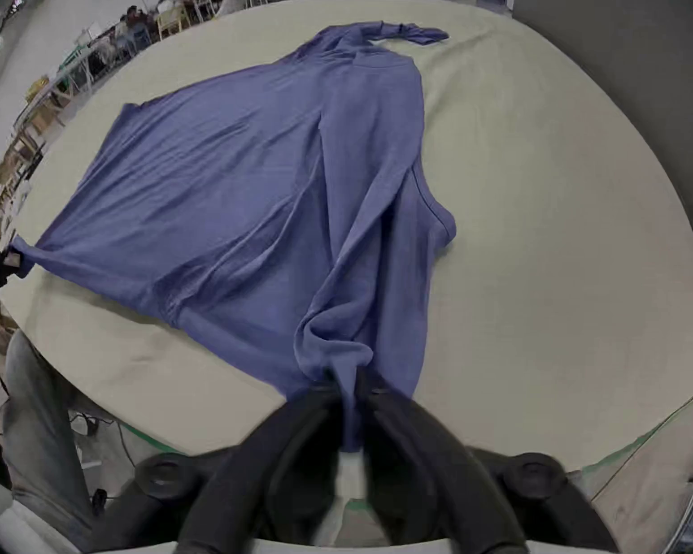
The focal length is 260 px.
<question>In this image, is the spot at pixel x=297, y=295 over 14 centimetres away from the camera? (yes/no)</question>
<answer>Yes.</answer>
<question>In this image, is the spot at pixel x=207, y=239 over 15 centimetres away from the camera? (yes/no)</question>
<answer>Yes.</answer>
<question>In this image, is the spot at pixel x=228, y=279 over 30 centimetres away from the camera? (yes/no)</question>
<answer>No.</answer>
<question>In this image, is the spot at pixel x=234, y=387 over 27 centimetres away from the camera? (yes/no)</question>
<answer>No.</answer>
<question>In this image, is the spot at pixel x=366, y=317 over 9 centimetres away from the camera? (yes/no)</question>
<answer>Yes.</answer>
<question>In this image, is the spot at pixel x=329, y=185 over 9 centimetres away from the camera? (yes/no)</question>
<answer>Yes.</answer>
